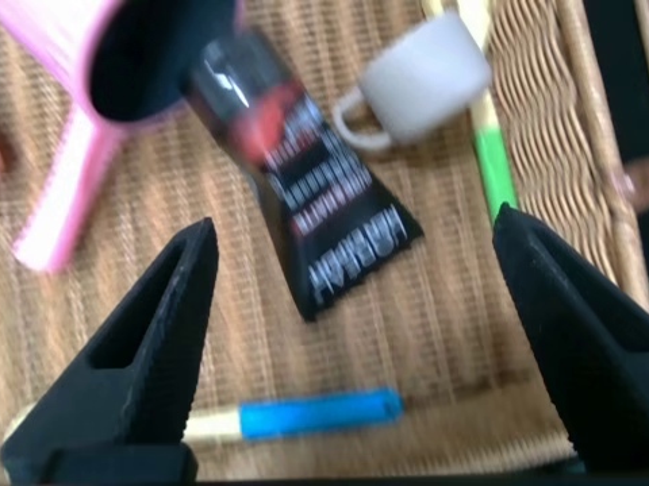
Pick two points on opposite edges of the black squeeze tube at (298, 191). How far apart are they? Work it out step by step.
Physical size: about 12.1 cm
Edge pixels: (198, 62), (365, 276)
Apparent size = sqrt((365 - 198)^2 + (276 - 62)^2) = 271 px
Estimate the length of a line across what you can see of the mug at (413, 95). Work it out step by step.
Physical size: about 4.1 cm
Edge pixels: (382, 52), (436, 127)
Apparent size = sqrt((436 - 382)^2 + (127 - 52)^2) = 92 px
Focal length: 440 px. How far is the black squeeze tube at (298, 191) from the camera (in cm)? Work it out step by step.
Distance from the camera = focal length * physical size / apparent size = 440 * 12.1 / 271 = 19.6 cm
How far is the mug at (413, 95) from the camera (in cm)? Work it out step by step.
Distance from the camera = focal length * physical size / apparent size = 440 * 4.1 / 92 = 19.6 cm
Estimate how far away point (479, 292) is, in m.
0.239
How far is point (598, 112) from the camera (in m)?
0.185
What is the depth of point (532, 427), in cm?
18.5
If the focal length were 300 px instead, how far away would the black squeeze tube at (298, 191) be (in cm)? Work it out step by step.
Distance from the camera = focal length * physical size / apparent size = 300 * 12.1 / 271 = 13.4 cm
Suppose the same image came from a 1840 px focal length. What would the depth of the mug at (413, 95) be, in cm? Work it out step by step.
Distance from the camera = focal length * physical size / apparent size = 1840 * 4.1 / 92 = 82.0 cm
